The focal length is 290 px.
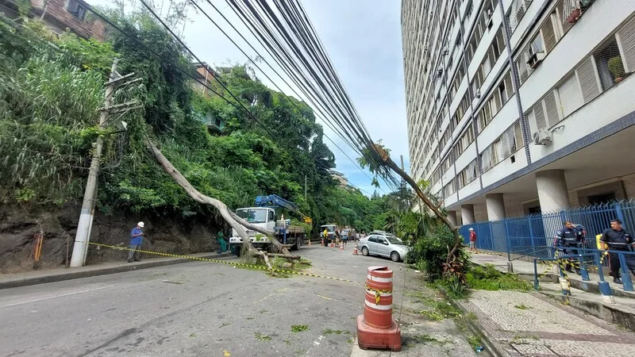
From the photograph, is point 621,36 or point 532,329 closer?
point 532,329

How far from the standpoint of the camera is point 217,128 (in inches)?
1228

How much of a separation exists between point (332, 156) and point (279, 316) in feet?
126

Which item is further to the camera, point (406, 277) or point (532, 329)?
point (406, 277)

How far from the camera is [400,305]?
6504mm

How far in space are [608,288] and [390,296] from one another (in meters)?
4.90

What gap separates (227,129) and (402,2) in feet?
158

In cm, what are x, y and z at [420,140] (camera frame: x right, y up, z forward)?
(1753, 643, 4928)

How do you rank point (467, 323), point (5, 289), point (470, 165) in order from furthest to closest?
1. point (470, 165)
2. point (5, 289)
3. point (467, 323)

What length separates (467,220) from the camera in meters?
25.5

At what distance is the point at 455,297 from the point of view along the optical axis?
22.9 feet

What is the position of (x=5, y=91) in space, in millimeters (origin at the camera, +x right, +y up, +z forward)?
(-10217, 2843, 9453)

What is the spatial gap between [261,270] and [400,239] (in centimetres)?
1162

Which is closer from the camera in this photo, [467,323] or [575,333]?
[575,333]

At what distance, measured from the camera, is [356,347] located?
3.97m

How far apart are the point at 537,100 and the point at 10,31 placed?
2098 centimetres

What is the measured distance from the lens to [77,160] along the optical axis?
1066cm

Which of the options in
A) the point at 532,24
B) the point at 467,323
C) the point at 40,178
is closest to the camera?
the point at 467,323

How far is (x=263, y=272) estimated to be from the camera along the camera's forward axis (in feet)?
32.6

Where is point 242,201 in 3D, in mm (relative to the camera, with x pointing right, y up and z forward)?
(-5268, -1645, 20297)

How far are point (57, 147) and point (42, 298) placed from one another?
6.18m

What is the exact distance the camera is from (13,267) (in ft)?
27.7

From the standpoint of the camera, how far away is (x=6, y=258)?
27.5 feet
